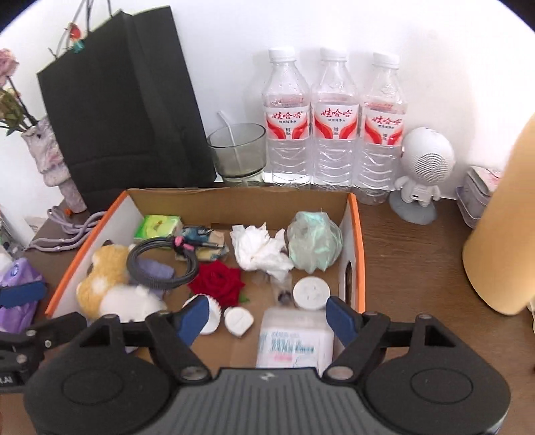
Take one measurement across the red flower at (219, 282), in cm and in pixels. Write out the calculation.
Actual size ≈ 5.0 cm
Edges: (198, 272), (239, 292)
Size in pixels = √((239 - 198)² + (292 - 272)²) = 46 px
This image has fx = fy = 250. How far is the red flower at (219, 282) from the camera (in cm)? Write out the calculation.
Depth = focal length × actual size / size in pixels = 250 × 5.0 / 46 = 27.2 cm
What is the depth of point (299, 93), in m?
0.268
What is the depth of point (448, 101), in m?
0.246
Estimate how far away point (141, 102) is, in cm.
23.2
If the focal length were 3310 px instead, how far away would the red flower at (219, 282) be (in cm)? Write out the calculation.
Depth = focal length × actual size / size in pixels = 3310 × 5.0 / 46 = 359.8 cm
